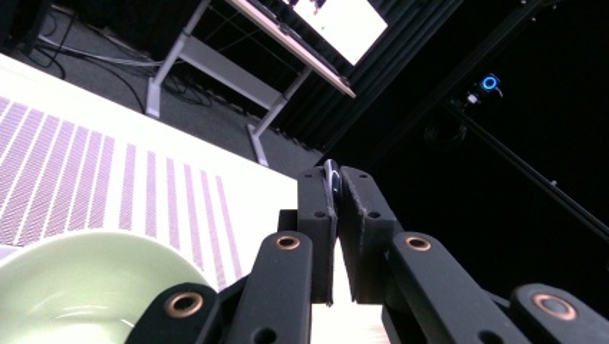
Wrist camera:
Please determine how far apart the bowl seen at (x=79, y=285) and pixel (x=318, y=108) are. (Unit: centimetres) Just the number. 252.9
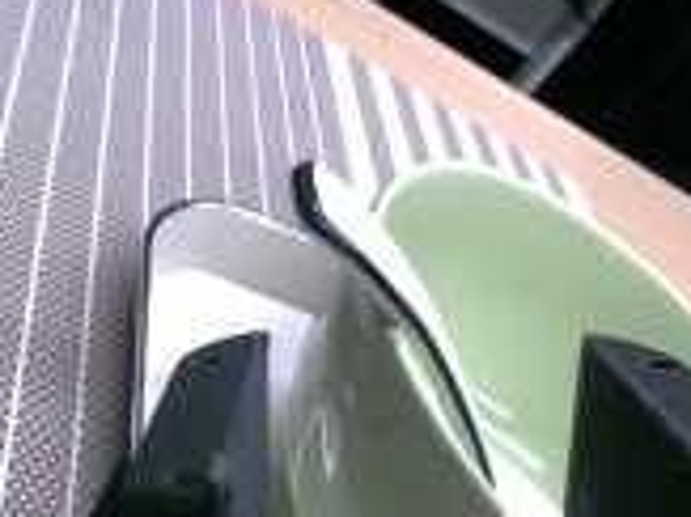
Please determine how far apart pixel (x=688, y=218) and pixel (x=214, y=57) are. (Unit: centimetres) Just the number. 33.2
